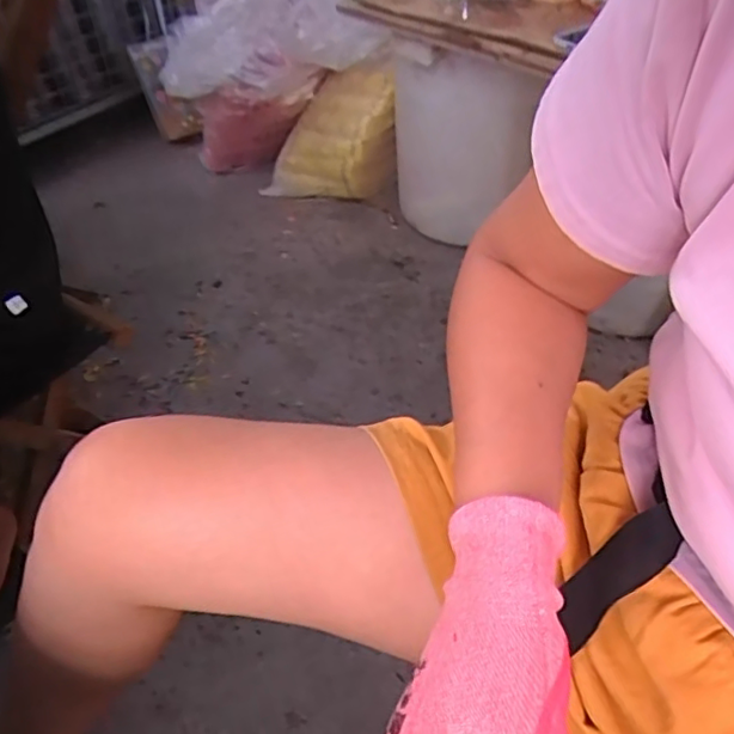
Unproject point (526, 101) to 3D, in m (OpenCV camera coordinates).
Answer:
(0.272, -0.454, 1.164)

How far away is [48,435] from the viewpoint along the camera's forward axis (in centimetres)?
91.0

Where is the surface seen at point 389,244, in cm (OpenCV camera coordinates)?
(4.6, -25.6, 142.2)

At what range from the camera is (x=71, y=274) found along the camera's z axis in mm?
1333

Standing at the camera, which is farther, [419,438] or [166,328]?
[166,328]

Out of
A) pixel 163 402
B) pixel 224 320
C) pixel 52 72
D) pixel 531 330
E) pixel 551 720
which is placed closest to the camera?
pixel 551 720

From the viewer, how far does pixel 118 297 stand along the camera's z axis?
4.355 ft

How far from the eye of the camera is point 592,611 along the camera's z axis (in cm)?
35.0

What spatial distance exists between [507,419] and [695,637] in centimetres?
13.7

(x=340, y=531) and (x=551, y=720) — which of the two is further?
(x=340, y=531)

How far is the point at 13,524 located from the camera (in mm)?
914

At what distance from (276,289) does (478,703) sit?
119.2 centimetres

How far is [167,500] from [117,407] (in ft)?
2.800

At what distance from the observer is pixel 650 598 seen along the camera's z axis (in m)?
0.340

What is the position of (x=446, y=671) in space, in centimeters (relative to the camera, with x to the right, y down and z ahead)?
(2.8, 10.6, 23.8)

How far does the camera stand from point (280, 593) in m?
0.408

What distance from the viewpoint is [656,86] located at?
22.5 cm

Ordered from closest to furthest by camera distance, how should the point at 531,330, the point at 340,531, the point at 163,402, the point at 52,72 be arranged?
the point at 531,330
the point at 340,531
the point at 163,402
the point at 52,72

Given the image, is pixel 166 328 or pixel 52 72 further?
pixel 52 72

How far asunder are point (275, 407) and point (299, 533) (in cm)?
75.4

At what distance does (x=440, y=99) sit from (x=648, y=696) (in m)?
1.029

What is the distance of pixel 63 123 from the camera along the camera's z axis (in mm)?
1554

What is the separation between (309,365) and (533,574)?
38.97 inches
